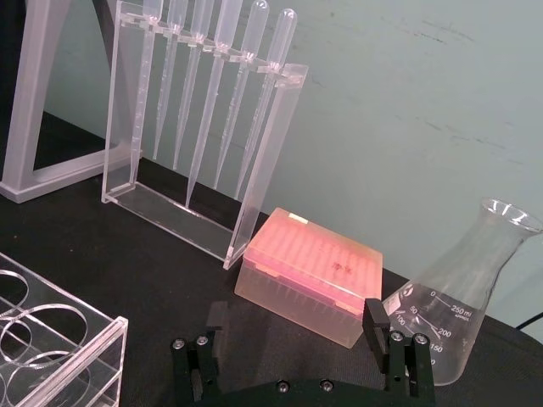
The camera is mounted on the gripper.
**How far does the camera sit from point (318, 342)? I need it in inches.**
Roughly 10.9 inches

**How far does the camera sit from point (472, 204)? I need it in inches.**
Roughly 24.4 inches

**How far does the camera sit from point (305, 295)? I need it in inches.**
Roughly 10.5 inches

